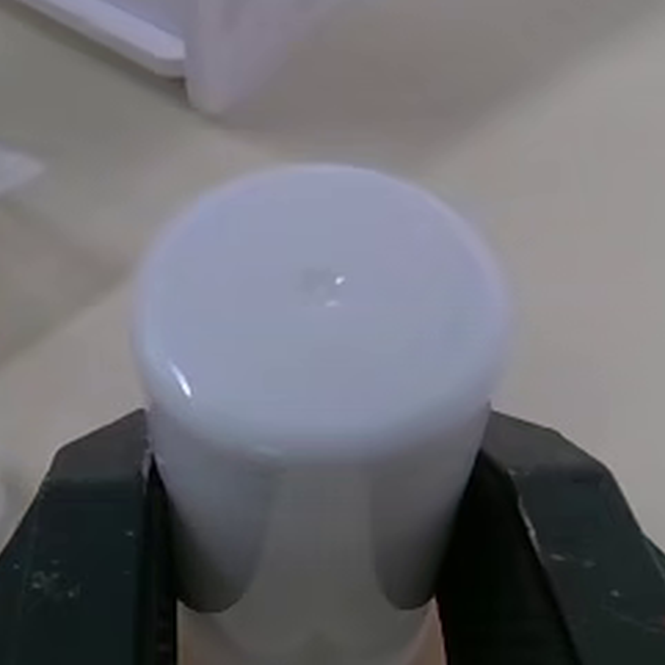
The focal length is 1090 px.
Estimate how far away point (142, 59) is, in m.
0.23
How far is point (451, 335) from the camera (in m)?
0.07
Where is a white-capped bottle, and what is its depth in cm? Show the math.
Pixel: (318, 412)
Endpoints: (148, 414), (473, 461)
Size in pixels = √((473 − 148)² + (461 − 414)²) = 328 px
Actual size ≈ 2.3 cm
Depth = focal length × actual size / size in pixels = 1090 × 2.3 / 328 = 7.6 cm
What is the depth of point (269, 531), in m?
0.08
